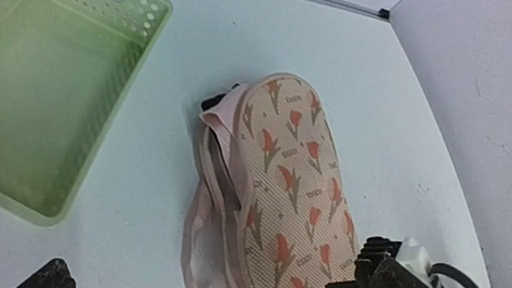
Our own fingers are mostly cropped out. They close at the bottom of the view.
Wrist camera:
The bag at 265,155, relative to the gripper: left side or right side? right
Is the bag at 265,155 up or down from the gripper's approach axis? down
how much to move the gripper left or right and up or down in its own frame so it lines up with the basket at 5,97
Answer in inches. left 9.5 / down 2.7
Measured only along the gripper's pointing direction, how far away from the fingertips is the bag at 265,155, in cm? 26.3
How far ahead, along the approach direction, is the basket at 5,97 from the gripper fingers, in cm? 26.2
